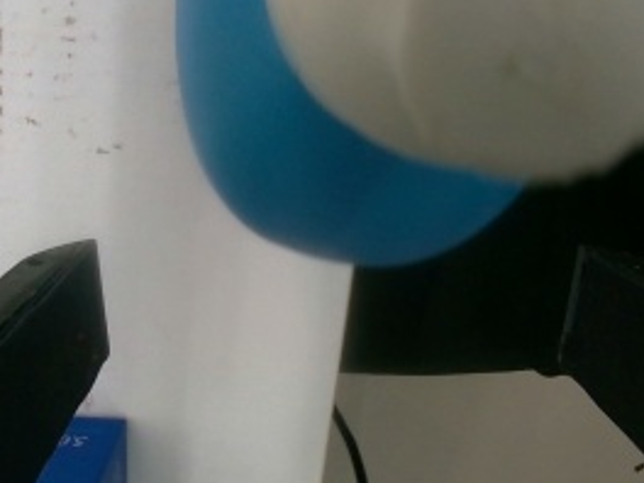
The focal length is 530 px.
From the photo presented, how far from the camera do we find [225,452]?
16.35 inches

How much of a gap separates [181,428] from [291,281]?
143 millimetres

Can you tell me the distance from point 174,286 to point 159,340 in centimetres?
4.3

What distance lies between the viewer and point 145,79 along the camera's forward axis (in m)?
0.342

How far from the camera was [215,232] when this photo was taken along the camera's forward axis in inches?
14.68

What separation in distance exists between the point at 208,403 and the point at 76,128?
0.223m

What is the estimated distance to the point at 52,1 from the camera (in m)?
0.322

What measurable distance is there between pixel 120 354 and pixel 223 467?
0.406 ft

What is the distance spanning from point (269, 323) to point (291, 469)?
0.424 feet

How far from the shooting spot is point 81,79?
13.20 inches

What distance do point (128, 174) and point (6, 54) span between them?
10.8 cm

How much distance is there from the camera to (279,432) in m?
0.420

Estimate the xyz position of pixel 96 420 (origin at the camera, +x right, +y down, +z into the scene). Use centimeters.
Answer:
(-16.9, 13.4, 38.5)

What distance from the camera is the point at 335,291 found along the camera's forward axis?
1.312 ft

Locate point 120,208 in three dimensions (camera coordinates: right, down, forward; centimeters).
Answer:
(-14.0, -2.3, 35.8)

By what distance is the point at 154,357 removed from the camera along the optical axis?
386 mm

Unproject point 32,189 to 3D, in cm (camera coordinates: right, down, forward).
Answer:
(-19.8, -3.6, 34.5)

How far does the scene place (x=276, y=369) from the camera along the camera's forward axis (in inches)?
15.96
